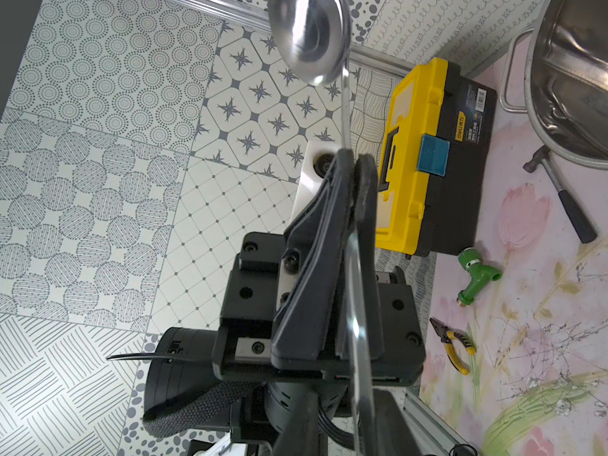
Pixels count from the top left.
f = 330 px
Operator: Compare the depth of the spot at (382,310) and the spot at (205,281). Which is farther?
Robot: The spot at (205,281).
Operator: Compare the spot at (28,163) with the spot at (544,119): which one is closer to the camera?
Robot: The spot at (544,119).
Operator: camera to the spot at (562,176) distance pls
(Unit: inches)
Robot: About 17.6 inches.
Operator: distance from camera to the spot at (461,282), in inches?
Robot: About 25.2 inches.
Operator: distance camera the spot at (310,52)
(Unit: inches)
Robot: About 7.9 inches.
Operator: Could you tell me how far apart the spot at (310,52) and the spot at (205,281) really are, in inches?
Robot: About 23.8 inches.
